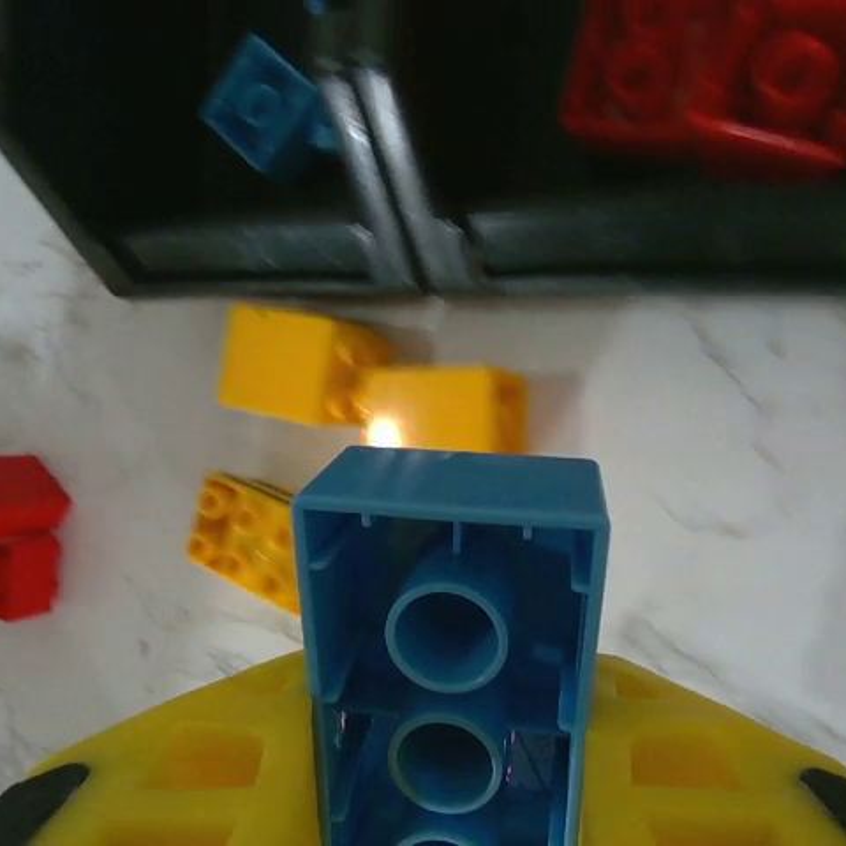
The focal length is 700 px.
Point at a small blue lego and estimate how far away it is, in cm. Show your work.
Position in the image: (265, 110)
Opposite edges: (226, 73), (314, 154)
Span in pixels = √((314 - 226)² + (154 - 73)²) = 120 px
True span ≈ 3.9 cm
Depth = focal length · true span / span in pixels = 700 · 3.9 / 120 = 22.8 cm
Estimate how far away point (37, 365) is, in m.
0.299
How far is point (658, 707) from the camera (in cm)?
7.5
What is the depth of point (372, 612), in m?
0.083
